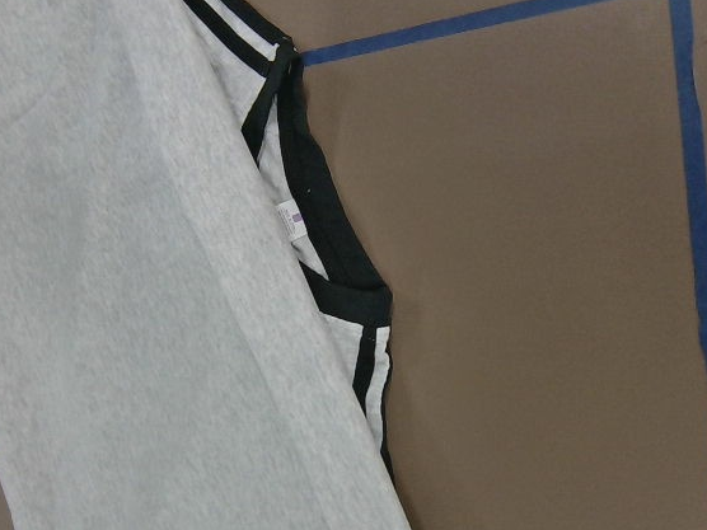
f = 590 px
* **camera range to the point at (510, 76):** 34 cm
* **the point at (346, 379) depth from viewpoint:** 36 cm
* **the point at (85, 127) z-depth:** 44 cm
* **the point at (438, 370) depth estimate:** 35 cm
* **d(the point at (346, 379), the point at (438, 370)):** 6 cm
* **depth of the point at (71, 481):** 43 cm
